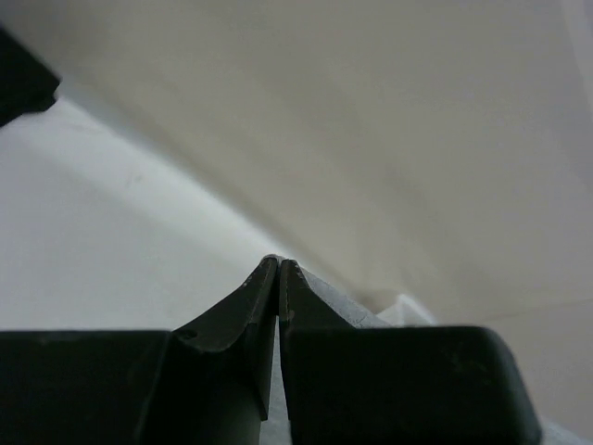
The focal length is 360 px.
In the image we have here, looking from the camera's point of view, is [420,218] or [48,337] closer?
[48,337]

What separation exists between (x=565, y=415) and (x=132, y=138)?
961 mm

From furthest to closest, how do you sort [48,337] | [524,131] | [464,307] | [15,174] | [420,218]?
1. [464,307]
2. [420,218]
3. [524,131]
4. [15,174]
5. [48,337]

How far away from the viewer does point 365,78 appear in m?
0.459

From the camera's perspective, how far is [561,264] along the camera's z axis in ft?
2.311

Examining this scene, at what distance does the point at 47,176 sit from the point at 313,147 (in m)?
0.360

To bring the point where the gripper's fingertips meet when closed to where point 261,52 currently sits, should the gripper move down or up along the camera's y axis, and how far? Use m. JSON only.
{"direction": "up", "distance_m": 0.236}

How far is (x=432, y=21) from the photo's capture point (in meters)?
0.398

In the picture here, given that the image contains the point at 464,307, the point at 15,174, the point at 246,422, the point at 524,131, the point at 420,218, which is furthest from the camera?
the point at 464,307

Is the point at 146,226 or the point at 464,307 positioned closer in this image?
the point at 146,226

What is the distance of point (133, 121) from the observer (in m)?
0.558

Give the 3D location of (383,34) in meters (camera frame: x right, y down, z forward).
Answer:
(0.108, -0.224, 0.415)

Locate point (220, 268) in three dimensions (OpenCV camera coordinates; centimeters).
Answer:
(-11.4, 6.7, 59.9)

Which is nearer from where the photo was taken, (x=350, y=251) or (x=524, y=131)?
(x=524, y=131)

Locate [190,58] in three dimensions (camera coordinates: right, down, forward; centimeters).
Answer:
(-12.9, -22.0, 46.8)

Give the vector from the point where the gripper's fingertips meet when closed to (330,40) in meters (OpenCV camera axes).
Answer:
(0.053, -0.240, 0.278)

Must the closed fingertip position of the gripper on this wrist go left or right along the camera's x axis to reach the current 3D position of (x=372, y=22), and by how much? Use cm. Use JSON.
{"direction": "right", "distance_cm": 9.8}

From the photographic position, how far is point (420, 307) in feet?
2.969

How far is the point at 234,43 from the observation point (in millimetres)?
445

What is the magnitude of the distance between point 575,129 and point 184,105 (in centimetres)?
54.2

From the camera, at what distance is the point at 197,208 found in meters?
0.608

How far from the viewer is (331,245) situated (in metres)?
0.750

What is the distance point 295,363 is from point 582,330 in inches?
39.03

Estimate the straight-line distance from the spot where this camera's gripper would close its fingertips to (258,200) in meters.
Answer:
0.528

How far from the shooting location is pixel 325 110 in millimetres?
504

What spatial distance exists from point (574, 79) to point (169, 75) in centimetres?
51.5

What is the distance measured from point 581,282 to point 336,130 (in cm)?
63.0
